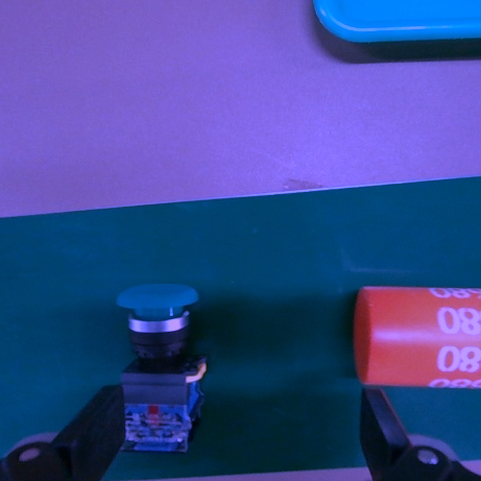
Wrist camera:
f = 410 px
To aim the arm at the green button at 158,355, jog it 4.3 cm to the left and 0.8 cm up.
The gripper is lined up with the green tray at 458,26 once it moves 12.5 cm to the right and 18.7 cm up.
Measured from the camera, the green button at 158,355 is 19.0 cm away.
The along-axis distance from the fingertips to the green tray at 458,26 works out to 10.2 cm.
